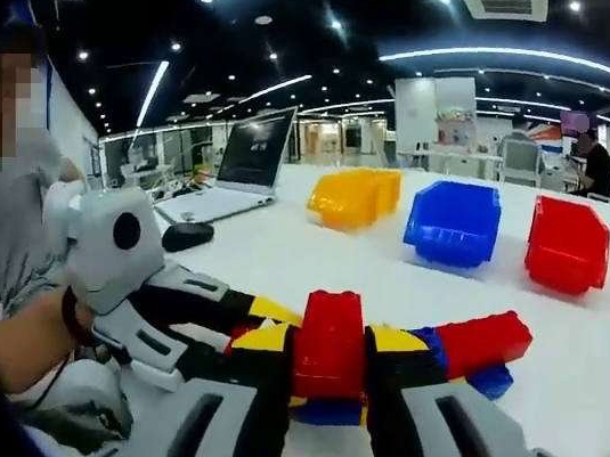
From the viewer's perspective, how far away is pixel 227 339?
0.18 meters

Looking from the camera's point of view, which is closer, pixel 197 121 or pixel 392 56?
pixel 392 56

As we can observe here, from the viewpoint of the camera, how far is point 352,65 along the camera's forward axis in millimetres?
3678

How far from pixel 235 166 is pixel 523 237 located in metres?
0.79

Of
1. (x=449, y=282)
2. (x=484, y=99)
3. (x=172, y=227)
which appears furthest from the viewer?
(x=484, y=99)

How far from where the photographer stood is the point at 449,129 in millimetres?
3156

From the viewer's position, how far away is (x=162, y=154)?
4.78 m

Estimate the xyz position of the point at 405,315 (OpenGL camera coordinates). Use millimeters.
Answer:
(88, -80, -193)

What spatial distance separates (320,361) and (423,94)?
5.12 meters

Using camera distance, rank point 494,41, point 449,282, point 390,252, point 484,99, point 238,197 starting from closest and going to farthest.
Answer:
point 449,282 < point 390,252 < point 238,197 < point 494,41 < point 484,99

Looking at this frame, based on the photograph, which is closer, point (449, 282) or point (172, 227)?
point (449, 282)

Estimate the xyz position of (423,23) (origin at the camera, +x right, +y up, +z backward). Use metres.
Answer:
(1.502, 2.720, -2.000)

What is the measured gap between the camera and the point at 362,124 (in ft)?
14.25

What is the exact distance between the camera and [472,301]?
18.6cm

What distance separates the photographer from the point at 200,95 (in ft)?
14.61

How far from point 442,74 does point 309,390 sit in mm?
5431

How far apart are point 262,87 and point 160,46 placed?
2.60 metres

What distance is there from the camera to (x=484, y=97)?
3.67m

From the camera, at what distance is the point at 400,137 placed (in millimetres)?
4275

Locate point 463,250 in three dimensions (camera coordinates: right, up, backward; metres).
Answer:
(0.179, -0.028, -0.230)

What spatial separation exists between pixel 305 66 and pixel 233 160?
4.14 metres

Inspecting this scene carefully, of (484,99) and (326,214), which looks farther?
(484,99)

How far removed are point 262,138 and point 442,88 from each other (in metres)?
4.07
